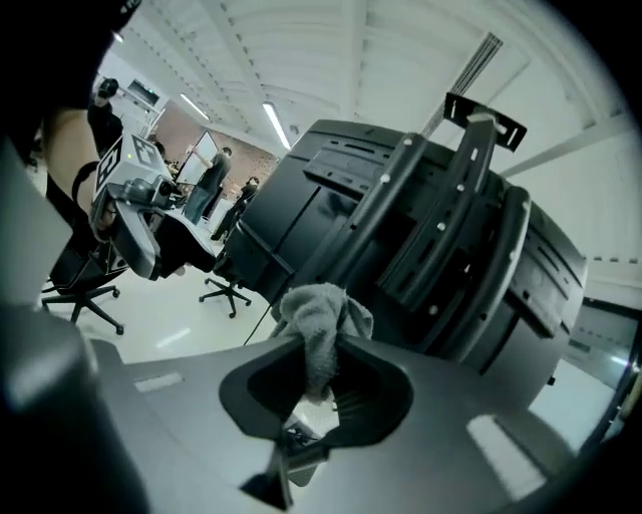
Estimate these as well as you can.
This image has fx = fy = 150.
Q: How far into the scene is the spot at x=257, y=257, counting from the camera? Give it in millimetres.
A: 435mm
Q: please estimate depth for the spot at x=409, y=126
Give it in millimetres.
A: 1269mm
Q: Tell me the distance from the viewpoint to the spot at x=276, y=281. Give it in millimetres.
A: 404mm
